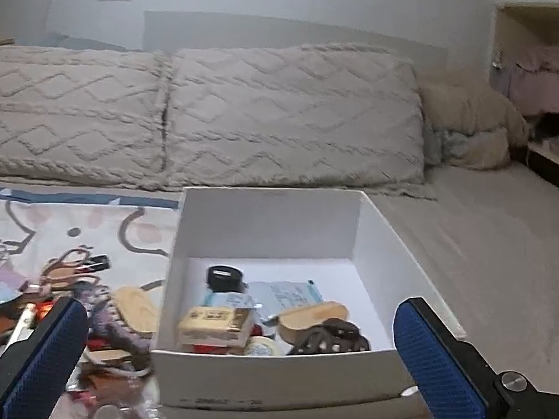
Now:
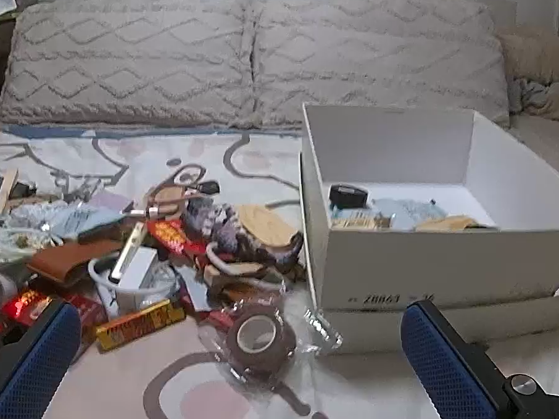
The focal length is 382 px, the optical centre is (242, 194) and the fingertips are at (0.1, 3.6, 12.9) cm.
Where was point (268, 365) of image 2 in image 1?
out of view
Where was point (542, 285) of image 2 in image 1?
[384, 390]
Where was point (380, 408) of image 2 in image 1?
out of view
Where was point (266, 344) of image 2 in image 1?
out of view
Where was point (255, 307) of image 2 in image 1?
[117, 392]
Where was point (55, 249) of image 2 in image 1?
out of view
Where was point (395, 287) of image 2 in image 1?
[220, 395]
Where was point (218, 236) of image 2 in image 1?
[95, 319]
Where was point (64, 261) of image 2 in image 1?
out of view
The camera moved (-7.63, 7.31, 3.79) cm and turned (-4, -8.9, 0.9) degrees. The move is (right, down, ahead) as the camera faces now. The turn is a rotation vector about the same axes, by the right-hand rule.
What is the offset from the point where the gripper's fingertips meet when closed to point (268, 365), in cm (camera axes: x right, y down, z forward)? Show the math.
Match in image 1: out of view, so can't triangulate
Depth by eye ≈ 23.7 cm
Right of the camera ≈ 1.7 cm
Down from the camera ≈ 11.4 cm
From the fingertips = (right, down, depth) − fingertips = (1.7, 11.4, 23.7) − (0.1, 3.6, 12.9) = (1.6, 7.8, 10.8) cm
Between the fingers? no
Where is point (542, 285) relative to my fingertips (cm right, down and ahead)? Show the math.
Match in image 1: (384, 390)
Lens distortion: too large to triangulate
Depth by eye ≈ 23.1 cm
Right of the camera ≈ 24.2 cm
Down from the camera ≈ 7.3 cm
From the fingertips = (right, down, depth) − fingertips = (24.2, 7.3, 23.1) − (0.1, 3.6, 12.9) = (24.1, 3.7, 10.2) cm
Between the fingers? no
